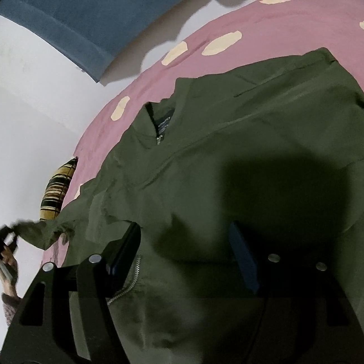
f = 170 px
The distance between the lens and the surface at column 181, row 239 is 14 centimeters.
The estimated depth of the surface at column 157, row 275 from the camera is 15 centimeters.
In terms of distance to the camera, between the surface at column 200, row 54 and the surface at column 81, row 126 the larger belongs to the surface at column 81, row 126.
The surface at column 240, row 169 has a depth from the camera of 13 centimeters.
